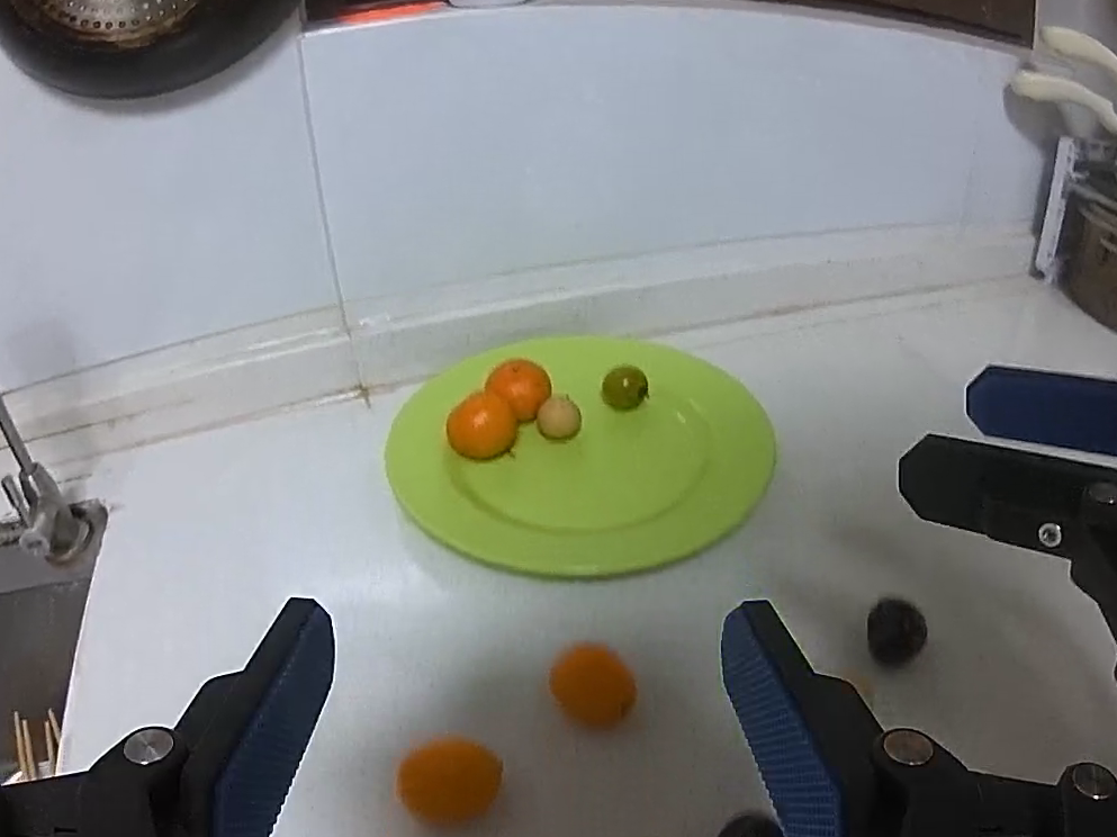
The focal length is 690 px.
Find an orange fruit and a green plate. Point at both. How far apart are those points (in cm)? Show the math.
Orange fruit: at (588, 681), depth ≈ 25.0 cm
Green plate: at (650, 483), depth ≈ 37.3 cm
Difference in the image plane ≈ 8.0 cm
Depth difference = 37.3 − 25.0 = 12.3 cm
Distance = √(difference in the image plane² + depth difference²) = √(8.0² + 12.3²) = 14.7 cm
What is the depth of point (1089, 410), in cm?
12.3
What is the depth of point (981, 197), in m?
0.557
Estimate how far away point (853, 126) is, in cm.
48.1
